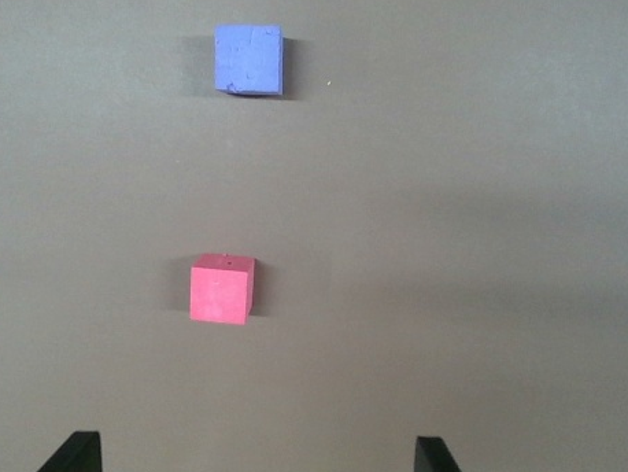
Pixel 590,63 has a depth from the camera of 22.1 inches.
Pixel 590,63 and pixel 396,243 sit about 10.5 inches from each other.
The Euclidean distance from pixel 11,19 to pixel 438,260 measures 20.7 inches.
The segment joining pixel 387,420 and pixel 232,308 has a length of 9.7 inches.
Of pixel 387,420 and pixel 11,19, the more remote from the camera is pixel 387,420.
In this image, the depth of pixel 396,243 is roughly 23.7 inches.
The estimated depth of pixel 232,308 from the camera is 22.1 inches.
Along the camera's viewing axis, pixel 575,166 is 22.9 inches out.
